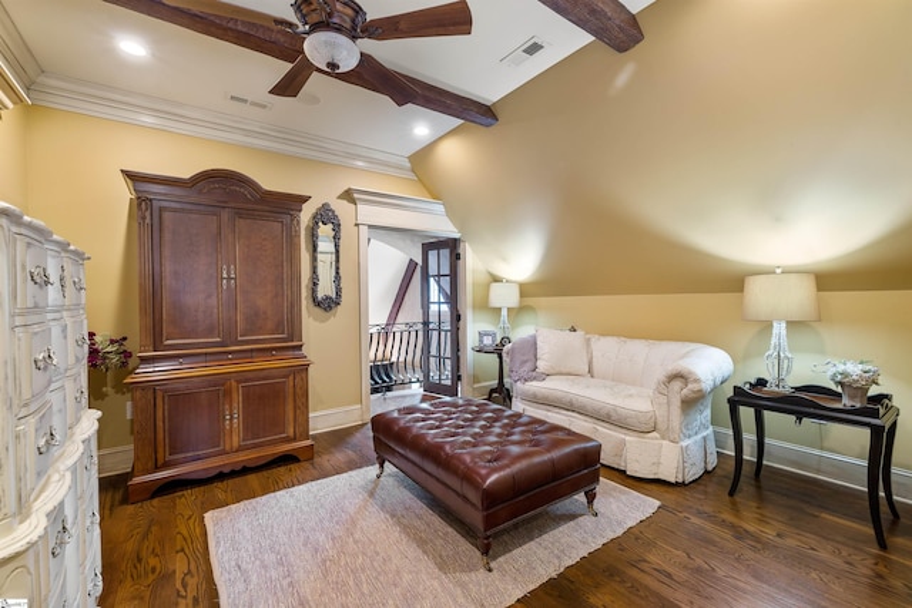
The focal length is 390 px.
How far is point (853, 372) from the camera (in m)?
2.21
